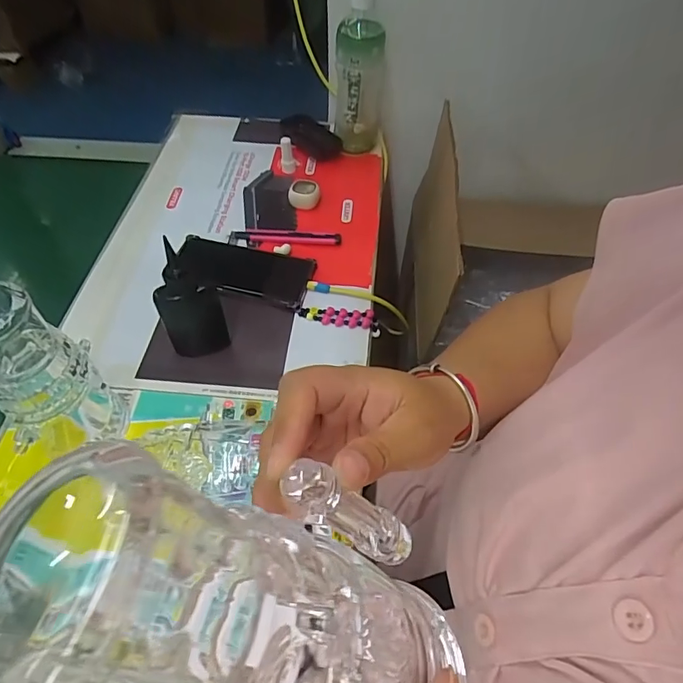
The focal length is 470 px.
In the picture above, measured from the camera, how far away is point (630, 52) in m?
0.67

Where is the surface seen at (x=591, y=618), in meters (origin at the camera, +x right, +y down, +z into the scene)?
(0.106, 0.118, 0.202)

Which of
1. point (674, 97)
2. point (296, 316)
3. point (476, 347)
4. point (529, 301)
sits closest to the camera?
point (476, 347)

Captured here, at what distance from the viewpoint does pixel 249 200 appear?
0.65 metres

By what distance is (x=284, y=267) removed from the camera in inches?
21.95

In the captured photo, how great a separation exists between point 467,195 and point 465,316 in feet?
0.89

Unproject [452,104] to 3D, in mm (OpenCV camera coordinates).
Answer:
(165, -356, 709)

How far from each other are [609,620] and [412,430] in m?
0.11

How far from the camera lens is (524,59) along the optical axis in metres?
0.70

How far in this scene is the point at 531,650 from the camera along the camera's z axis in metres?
0.22

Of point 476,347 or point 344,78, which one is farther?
point 344,78

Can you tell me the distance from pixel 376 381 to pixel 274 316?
310 mm

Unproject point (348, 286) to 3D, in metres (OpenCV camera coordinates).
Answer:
(0.008, -0.065, 0.558)

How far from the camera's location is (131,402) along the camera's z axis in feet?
1.52

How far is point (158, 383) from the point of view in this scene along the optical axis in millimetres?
473

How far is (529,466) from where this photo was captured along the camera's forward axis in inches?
9.91

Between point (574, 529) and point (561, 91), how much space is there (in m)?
0.70

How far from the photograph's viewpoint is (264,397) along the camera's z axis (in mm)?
468

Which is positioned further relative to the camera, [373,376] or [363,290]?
[363,290]

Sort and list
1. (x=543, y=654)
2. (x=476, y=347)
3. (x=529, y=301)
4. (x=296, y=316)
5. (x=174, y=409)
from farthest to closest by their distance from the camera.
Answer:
1. (x=296, y=316)
2. (x=174, y=409)
3. (x=529, y=301)
4. (x=476, y=347)
5. (x=543, y=654)

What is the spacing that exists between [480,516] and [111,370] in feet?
1.26

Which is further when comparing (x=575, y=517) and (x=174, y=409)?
(x=174, y=409)

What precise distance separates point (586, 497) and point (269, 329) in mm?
373
